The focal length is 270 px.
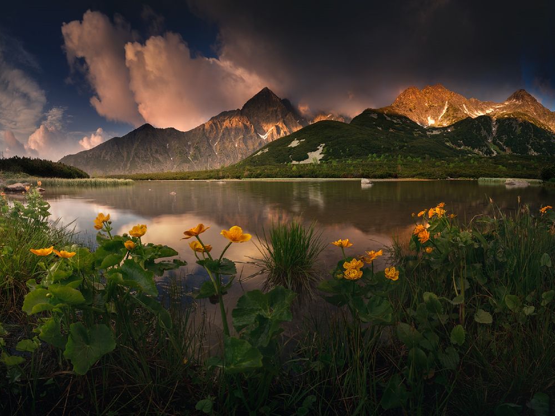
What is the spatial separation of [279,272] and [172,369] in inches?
108

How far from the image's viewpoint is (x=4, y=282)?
3.06 metres

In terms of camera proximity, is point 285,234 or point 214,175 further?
point 214,175

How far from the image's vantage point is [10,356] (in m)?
1.73

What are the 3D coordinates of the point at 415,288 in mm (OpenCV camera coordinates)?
(1570, 923, 3088)

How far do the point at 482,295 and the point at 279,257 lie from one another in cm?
285

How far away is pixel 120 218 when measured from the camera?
427 inches

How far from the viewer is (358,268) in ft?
7.51

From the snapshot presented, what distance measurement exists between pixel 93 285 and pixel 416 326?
2948mm

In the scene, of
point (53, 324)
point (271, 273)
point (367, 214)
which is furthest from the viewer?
point (367, 214)

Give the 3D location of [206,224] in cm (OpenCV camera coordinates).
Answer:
(-241, 55, 920)

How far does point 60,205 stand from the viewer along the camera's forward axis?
14.4 m

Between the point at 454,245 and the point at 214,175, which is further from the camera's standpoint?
the point at 214,175

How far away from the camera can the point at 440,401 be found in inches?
76.3

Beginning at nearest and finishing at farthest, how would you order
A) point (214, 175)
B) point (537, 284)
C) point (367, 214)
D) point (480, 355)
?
point (480, 355) < point (537, 284) < point (367, 214) < point (214, 175)

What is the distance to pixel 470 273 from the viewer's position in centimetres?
286

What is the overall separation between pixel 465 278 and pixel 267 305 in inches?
89.8

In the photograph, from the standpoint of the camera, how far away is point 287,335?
2.90m

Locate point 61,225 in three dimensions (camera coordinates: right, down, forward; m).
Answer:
(-6.87, 0.57, 8.62)

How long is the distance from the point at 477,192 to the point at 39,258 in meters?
25.1

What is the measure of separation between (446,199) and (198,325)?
17.7m

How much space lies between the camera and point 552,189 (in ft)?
74.4

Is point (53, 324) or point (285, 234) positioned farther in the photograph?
point (285, 234)
